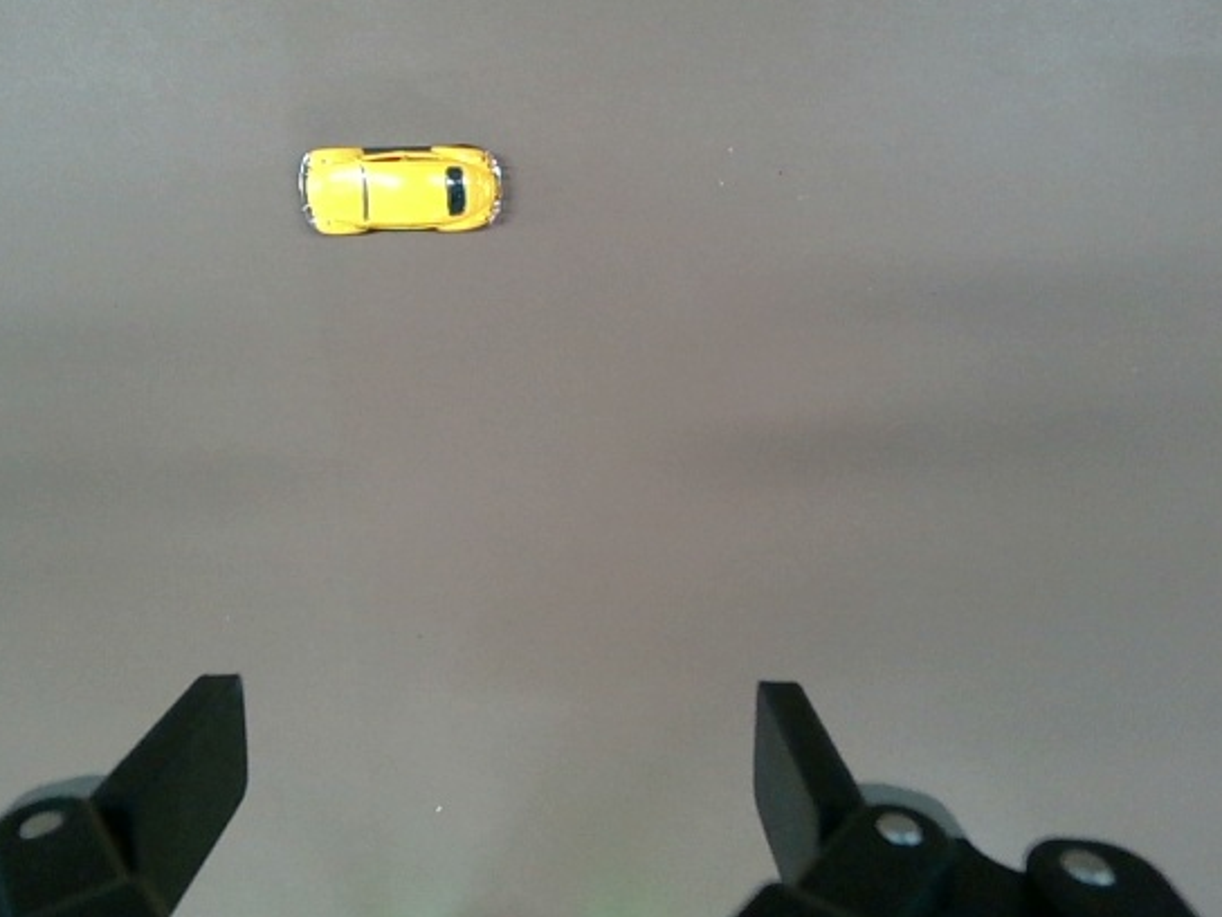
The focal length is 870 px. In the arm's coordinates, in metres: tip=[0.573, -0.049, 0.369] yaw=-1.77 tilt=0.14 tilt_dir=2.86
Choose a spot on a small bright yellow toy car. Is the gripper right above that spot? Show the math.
Small bright yellow toy car: pixel (358, 189)
Where the gripper would land: (547, 325)
Gap right in the image ~ -0.101 m
Gap up in the image ~ 0.082 m
Image right, in the arm's axes = (cos(yaw), sin(yaw)) = (cos(-1.77), sin(-1.77)) = (-0.198, -0.980)
Image up, in the arm's axes = (-sin(yaw), cos(yaw)) = (0.980, -0.198)
Move = gap right * image right + gap up * image up = -0.101 * (-0.198, -0.980) + 0.082 * (0.980, -0.198) = (0.100, 0.083) m
New position = tip + move = (0.573, -0.049) + (0.100, 0.083) = (0.673, 0.034) m
Length of the move = sqrt(0.100**2 + 0.083**2) = 0.130 m
Lined up (within 0.02 m)? 0.130 >= 0.02, so no
